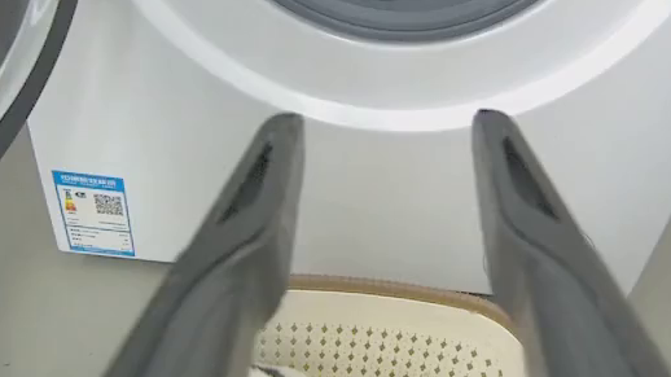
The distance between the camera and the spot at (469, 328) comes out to 0.54 metres.
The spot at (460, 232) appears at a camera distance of 0.63 metres.
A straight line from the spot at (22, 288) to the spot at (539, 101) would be 0.56 metres long.
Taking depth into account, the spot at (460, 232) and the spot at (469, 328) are 0.12 metres apart.
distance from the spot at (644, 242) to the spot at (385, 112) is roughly 0.30 metres
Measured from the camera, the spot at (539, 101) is 0.52 metres away.
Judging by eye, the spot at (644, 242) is 0.62 metres from the camera.
